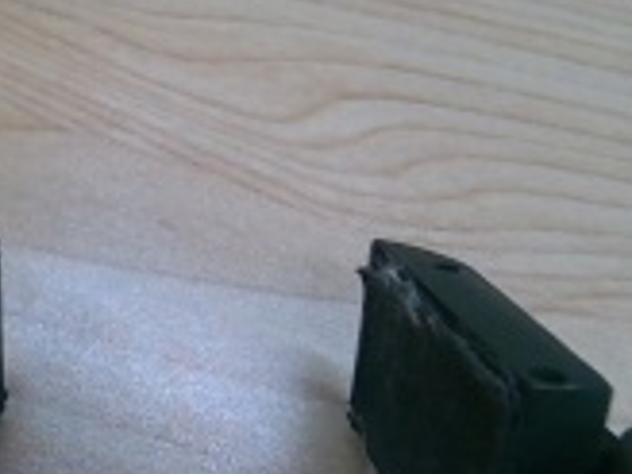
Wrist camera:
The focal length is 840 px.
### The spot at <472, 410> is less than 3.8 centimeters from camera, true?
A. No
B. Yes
A

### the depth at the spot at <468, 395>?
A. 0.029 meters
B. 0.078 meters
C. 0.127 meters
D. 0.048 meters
B

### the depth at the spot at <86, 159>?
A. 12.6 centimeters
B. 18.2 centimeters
A

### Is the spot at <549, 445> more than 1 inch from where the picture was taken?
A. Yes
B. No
A

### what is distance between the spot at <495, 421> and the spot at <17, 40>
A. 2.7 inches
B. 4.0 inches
B

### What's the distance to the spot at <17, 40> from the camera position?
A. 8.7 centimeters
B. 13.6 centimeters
B

